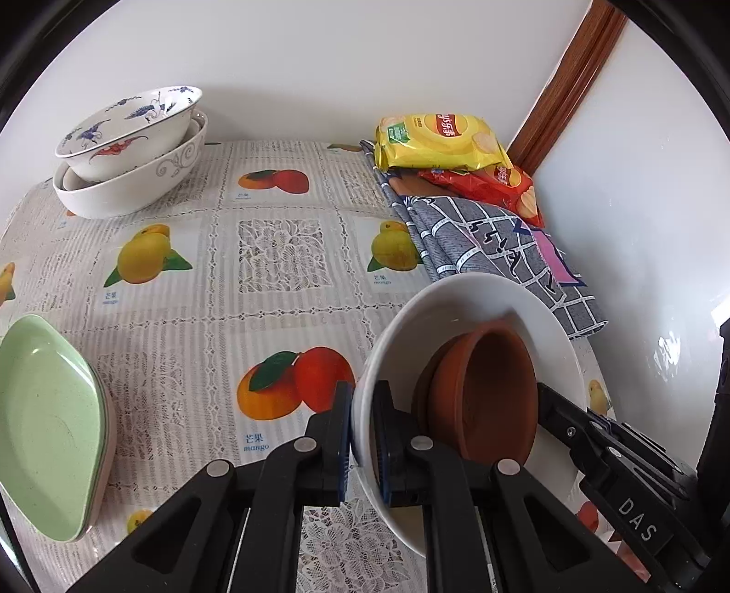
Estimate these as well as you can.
[INFO] depth to the white bowl at column 475, row 301 (cm): 12
[INFO] the fruit-print tablecloth at column 273, row 255 z distance from camera (cm): 24
[INFO] the brown clay dish at column 484, row 392 camera range (cm): 12
[INFO] depth reading for the surface at column 566, row 422 (cm): 10
[INFO] the white bowl at column 475, row 301–the fruit-print tablecloth at column 273, row 255 distance (cm): 18
